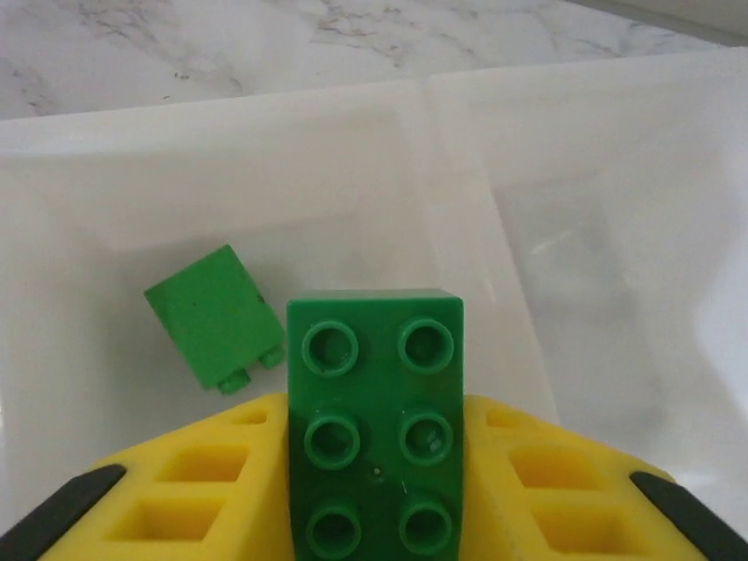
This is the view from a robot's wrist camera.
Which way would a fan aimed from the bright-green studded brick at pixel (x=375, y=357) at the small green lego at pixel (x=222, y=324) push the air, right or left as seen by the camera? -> left
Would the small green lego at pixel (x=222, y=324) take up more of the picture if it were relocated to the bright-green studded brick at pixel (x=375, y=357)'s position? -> yes
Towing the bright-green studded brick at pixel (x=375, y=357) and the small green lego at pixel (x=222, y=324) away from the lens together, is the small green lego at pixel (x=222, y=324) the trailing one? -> no
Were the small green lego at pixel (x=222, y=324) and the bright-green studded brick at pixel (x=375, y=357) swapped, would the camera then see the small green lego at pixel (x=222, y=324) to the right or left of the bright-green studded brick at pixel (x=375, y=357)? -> right
